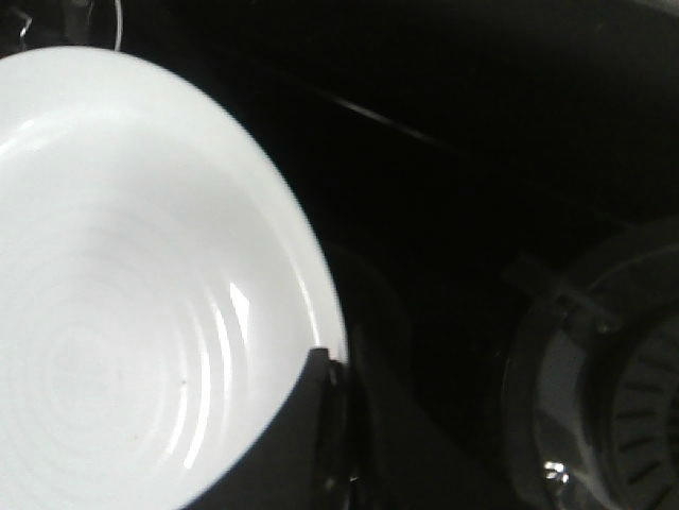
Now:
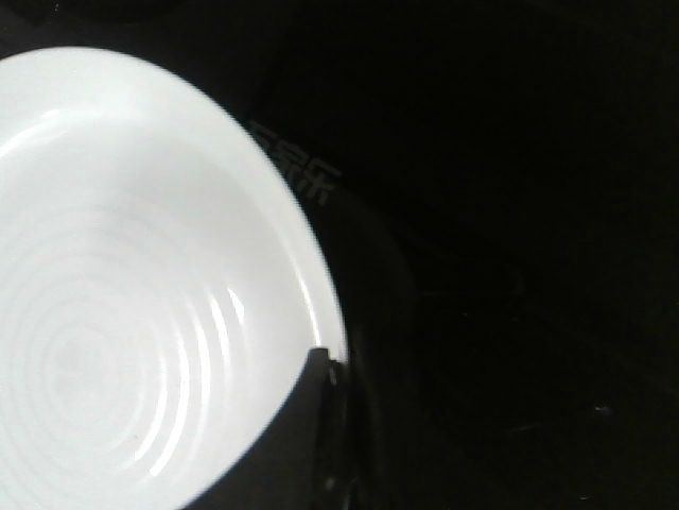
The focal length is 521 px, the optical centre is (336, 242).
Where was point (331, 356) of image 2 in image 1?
on the gripper
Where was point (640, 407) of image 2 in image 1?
out of view
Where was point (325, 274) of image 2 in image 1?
moved
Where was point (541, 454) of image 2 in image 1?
out of view
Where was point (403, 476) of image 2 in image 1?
on the gripper
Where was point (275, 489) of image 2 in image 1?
on the gripper
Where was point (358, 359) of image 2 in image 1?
on the gripper
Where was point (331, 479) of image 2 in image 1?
on the gripper
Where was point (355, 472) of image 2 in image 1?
on the gripper
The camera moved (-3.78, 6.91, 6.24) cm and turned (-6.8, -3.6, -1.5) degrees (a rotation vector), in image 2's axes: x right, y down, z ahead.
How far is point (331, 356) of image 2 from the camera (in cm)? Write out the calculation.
Match in image 1: it moves with the camera, so can't triangulate
Estimated depth ≈ 10.7 cm
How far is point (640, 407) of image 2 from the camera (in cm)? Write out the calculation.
Match in image 1: out of view, so can't triangulate
Estimated depth ≈ 16.7 cm
